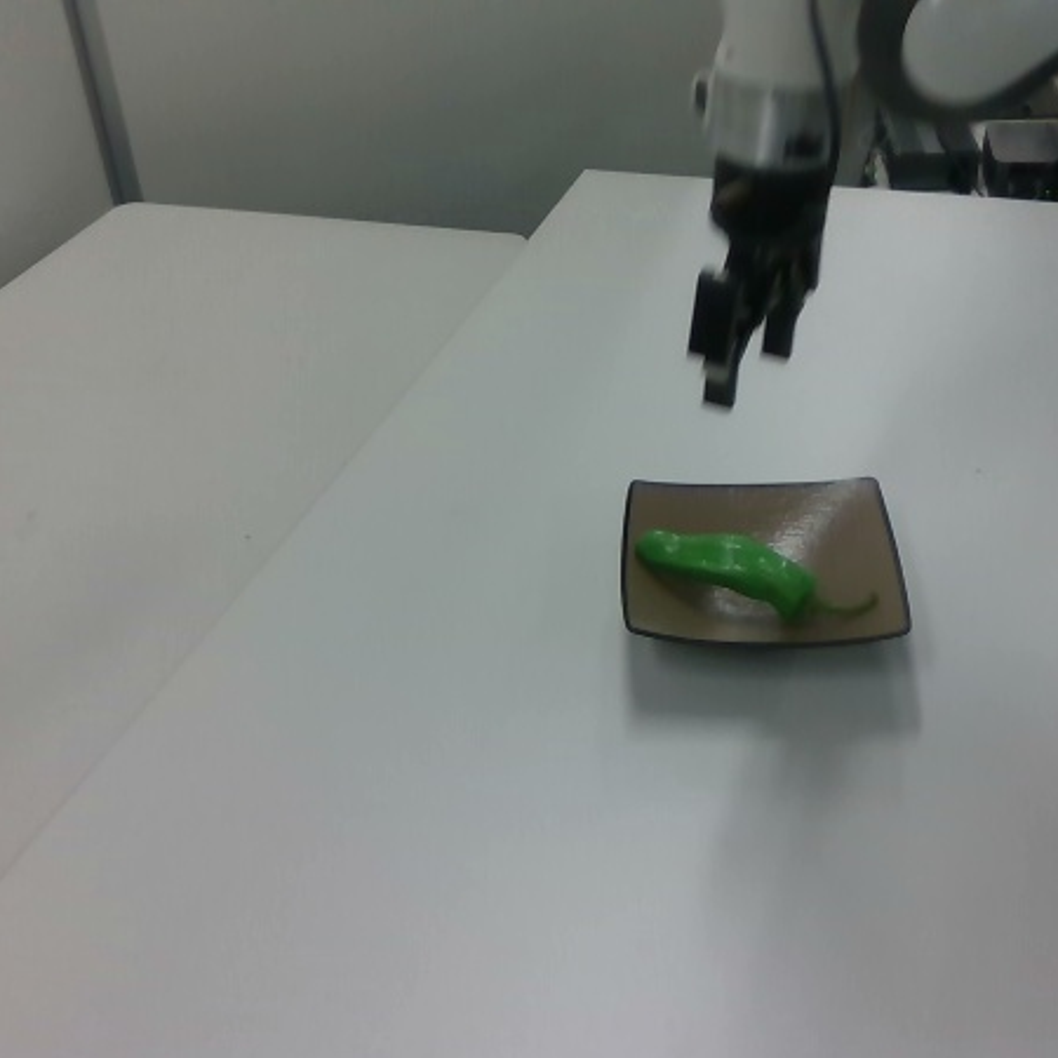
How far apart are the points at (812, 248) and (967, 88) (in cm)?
25.2
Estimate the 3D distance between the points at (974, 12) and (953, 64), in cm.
2.6
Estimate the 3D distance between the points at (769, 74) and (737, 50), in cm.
2.6
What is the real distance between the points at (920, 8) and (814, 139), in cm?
14.0
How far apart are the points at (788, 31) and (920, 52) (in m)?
0.11
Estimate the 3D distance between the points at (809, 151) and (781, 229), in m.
0.06
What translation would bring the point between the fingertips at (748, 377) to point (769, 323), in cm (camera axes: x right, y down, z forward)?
1.9, -4.1, 2.0
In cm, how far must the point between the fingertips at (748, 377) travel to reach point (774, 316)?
5.2
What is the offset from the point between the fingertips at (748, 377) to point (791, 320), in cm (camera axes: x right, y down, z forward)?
3.2, -4.1, 0.9
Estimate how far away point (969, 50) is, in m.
0.73
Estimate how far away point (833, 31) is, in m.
0.83
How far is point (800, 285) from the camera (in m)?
0.98
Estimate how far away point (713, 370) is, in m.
0.95
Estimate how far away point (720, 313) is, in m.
0.91
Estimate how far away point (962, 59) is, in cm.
73.8
